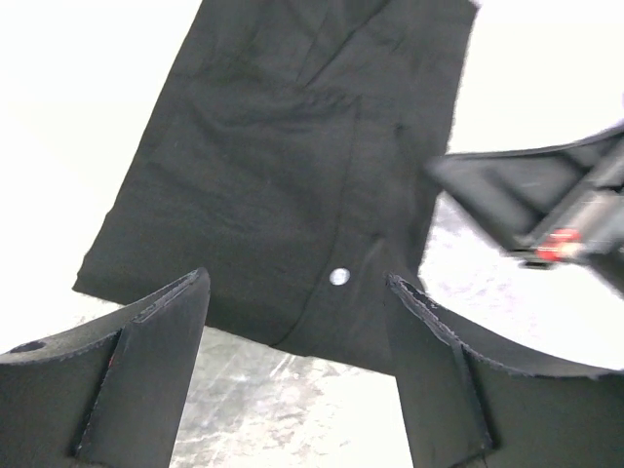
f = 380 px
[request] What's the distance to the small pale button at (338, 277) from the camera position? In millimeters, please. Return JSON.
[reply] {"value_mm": 278}
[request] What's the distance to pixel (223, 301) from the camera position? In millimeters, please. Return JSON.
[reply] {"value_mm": 255}
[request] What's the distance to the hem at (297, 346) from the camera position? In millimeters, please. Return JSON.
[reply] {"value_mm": 275}
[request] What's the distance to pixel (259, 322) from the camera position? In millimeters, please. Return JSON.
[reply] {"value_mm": 261}
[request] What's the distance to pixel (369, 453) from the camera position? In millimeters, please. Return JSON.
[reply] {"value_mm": 342}
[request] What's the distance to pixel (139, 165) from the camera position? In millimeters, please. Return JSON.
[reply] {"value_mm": 261}
